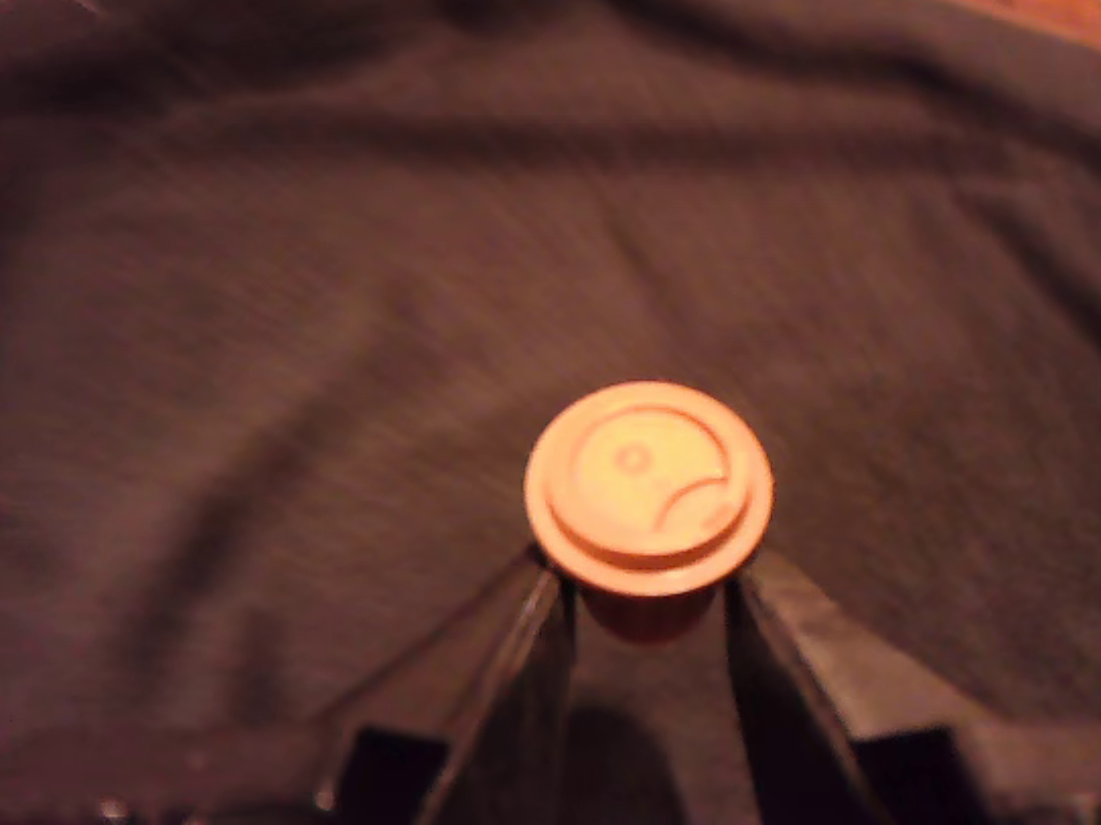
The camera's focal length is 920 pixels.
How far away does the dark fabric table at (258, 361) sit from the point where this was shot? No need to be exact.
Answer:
about 254 mm
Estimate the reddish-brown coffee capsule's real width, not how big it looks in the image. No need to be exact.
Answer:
about 30 mm
